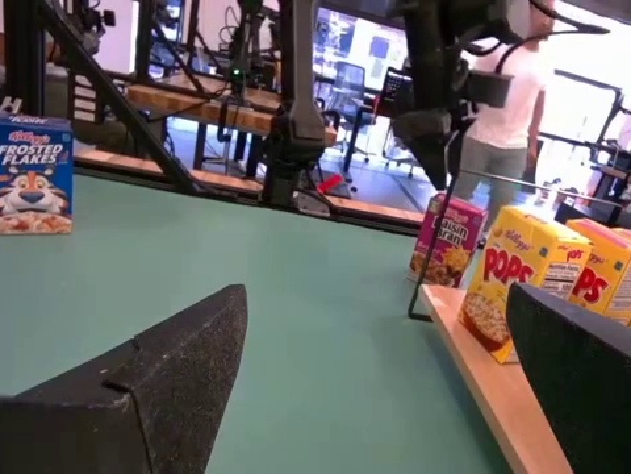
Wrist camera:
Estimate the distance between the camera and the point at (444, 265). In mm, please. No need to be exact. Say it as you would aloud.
Five hundred ninety-five millimetres
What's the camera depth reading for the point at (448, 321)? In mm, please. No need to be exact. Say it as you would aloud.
Four hundred forty-one millimetres
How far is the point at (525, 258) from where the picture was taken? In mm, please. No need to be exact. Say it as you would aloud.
Three hundred forty-eight millimetres
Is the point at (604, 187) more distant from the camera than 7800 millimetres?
No
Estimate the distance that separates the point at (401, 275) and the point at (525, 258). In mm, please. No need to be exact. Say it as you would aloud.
Three hundred twenty-one millimetres
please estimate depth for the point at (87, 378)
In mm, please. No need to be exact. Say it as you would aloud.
Sixty-four millimetres
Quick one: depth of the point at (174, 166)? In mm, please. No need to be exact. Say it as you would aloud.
Seven hundred forty-three millimetres
